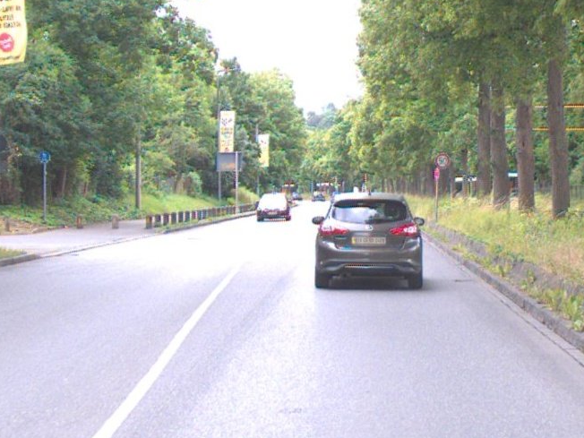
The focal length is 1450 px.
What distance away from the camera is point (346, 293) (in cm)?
2254

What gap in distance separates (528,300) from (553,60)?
14.6 metres

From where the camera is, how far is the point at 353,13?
37.9m

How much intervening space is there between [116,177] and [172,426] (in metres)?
68.9

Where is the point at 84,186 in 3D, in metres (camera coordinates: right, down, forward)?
(-10.14, -1.50, 72.00)

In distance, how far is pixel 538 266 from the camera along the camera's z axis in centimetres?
2278

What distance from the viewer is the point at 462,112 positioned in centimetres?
7094

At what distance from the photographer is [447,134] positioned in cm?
6714

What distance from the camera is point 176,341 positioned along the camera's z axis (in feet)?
49.5

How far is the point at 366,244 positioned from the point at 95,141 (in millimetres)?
38331

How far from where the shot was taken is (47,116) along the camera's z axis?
192ft

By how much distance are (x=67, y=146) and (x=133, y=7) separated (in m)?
7.80

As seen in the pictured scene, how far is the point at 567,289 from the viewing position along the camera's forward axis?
17.5 metres

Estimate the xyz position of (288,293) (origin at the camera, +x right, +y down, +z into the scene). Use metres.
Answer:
(-0.04, 1.10, 22.60)

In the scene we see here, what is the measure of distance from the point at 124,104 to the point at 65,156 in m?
3.74

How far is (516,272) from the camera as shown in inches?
993

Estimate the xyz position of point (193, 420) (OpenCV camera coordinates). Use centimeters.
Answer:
(-67, 131, 1001)
